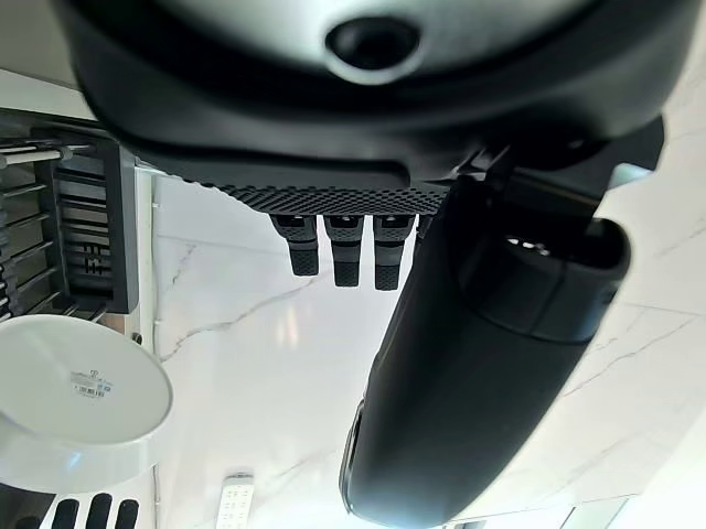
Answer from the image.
Input: Is the spot at 644,434 located more distant from the camera compared to the spot at 134,445? Yes or no?
Output: yes
Input: Find the depth of the spot at 103,403.
Output: about 27.7 centimetres
Input: Is the spot at 66,95 or is the spot at 42,197 the farther one from the camera?
Output: the spot at 42,197
Input: From where this photo was taken, how far away is the spot at 627,460?
Output: about 104.7 centimetres
Input: Work out how far the spot at 88,376 is from the camera's viewpoint.
Output: about 28.7 centimetres
